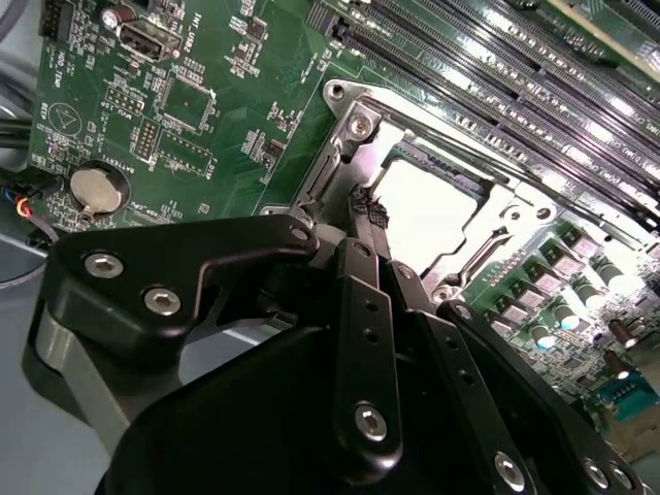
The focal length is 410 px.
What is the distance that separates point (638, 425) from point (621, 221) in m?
0.11

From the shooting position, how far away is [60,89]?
0.481ft

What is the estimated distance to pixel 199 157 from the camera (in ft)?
0.52

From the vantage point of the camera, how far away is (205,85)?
0.14 meters

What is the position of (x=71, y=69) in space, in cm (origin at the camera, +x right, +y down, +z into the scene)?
(-9.1, -6.2, 14.3)

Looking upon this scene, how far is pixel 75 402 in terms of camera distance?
0.08 metres

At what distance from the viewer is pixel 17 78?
16.1 cm

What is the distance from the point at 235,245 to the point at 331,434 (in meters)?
0.05

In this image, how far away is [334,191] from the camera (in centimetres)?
15.9

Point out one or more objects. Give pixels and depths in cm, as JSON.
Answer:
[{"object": "cpu cover", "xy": [356, 124], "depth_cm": 14.2}]

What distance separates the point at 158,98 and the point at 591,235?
0.18 meters

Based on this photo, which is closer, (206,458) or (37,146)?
(206,458)

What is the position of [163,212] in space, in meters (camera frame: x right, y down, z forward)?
(-0.070, -0.014, 0.172)

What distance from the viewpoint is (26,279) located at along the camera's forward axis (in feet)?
0.52

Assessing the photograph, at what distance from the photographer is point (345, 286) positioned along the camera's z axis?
96mm

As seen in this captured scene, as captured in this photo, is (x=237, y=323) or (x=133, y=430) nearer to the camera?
(x=133, y=430)

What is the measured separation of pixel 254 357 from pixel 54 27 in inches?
5.21

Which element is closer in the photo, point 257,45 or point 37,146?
point 257,45
